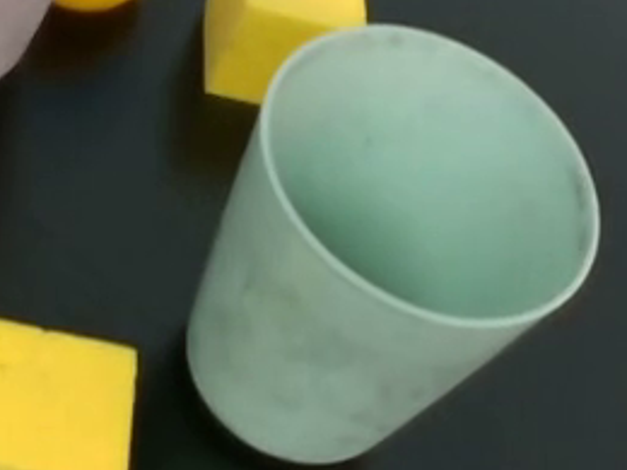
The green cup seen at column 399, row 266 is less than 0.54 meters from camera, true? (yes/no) yes
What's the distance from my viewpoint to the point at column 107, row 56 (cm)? 44.0 centimeters or so.
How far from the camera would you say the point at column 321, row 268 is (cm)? 30.0 centimeters from the camera.
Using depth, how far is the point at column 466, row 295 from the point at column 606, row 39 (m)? About 0.203 meters, straight-line.
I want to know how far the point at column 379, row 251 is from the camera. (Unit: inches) I'd estimate 15.6 inches.
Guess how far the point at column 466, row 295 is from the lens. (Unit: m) 0.377 meters, roughly.
